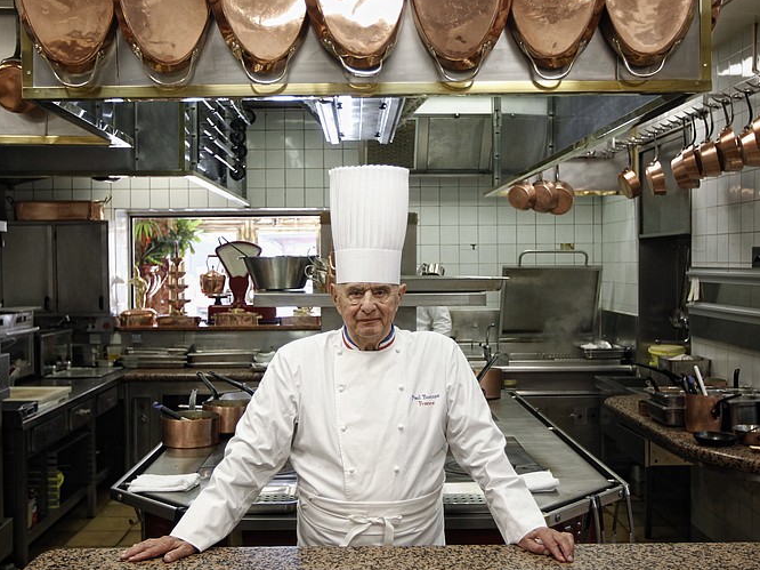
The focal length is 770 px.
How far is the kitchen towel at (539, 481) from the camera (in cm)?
265.8
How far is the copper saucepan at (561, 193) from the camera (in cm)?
537.5
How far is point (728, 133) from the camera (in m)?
3.727
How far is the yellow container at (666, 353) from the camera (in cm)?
541.4
